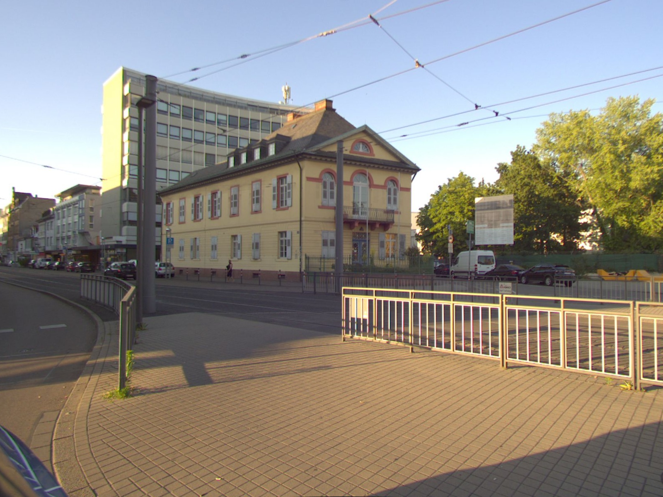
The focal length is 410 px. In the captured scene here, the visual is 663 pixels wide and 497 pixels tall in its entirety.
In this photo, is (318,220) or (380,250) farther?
(380,250)

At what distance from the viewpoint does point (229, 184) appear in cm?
3721

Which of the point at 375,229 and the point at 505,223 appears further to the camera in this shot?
the point at 505,223

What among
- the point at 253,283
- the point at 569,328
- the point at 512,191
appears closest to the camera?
the point at 569,328

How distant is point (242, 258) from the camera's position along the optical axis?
35.4 m

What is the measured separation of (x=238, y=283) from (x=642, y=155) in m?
54.6

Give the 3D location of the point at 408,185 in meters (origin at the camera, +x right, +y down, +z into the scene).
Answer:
(6.29, -4.97, 33.48)

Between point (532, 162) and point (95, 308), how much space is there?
55897mm

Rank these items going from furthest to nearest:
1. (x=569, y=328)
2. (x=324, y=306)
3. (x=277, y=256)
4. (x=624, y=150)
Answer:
(x=624, y=150), (x=277, y=256), (x=324, y=306), (x=569, y=328)

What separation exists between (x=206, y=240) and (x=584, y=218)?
169 feet

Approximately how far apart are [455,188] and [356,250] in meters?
47.2

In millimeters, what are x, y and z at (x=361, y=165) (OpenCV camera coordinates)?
(2281, -6121, 31041)

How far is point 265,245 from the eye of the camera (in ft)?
108

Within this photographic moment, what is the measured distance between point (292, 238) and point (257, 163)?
7255mm

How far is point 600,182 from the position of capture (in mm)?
46930

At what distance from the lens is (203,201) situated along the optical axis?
40780 mm

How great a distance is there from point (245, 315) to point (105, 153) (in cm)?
6404

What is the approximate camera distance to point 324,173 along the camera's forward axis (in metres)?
30.2

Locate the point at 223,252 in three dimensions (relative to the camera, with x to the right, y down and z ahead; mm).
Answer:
(-9656, 331, 37578)

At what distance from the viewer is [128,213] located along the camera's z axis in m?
57.7

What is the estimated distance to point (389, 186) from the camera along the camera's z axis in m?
36.8

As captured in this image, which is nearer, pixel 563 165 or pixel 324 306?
pixel 324 306

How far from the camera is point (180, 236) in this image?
1741 inches
